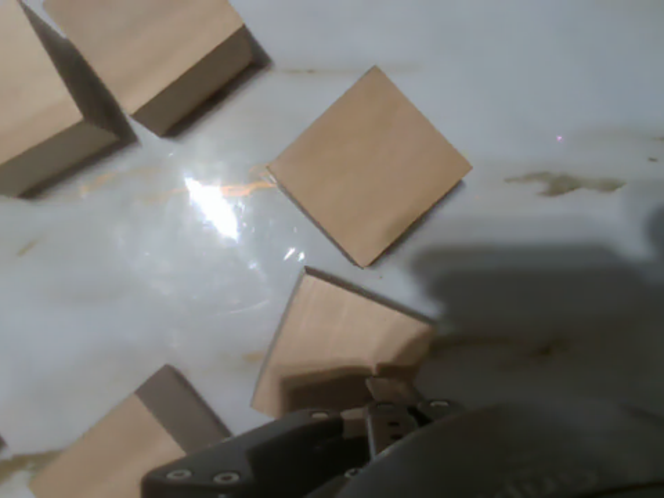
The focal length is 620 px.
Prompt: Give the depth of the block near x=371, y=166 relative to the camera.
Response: approx. 25.2 cm

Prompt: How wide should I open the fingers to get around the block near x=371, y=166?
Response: approx. 6.0 cm

